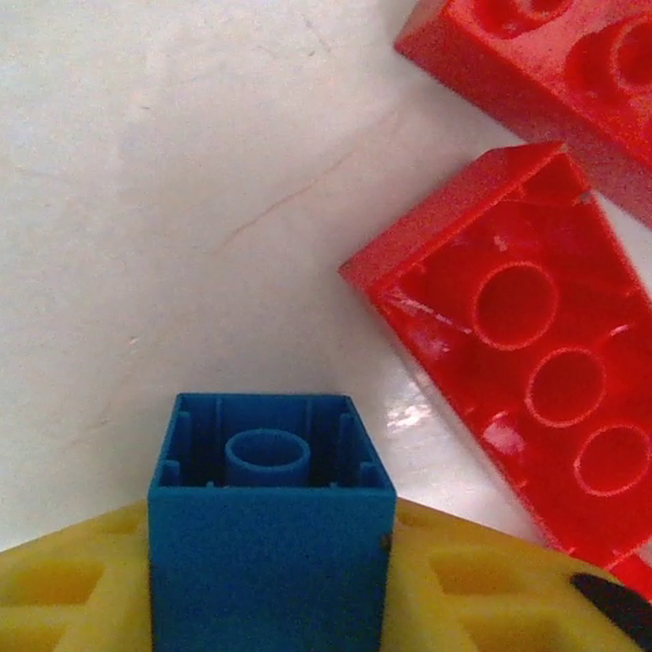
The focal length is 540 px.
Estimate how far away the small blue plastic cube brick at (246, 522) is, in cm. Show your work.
Physical size ≈ 3.1 cm
Endpoints: (150, 522), (391, 522)
Size in pixels = 391 − 150 = 241 px
Distance from the camera = focal length × physical size / size in pixels = 540 × 3.1 / 241 = 6.9 cm
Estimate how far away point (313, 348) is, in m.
0.10
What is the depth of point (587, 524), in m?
0.09
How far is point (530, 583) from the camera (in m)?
0.06
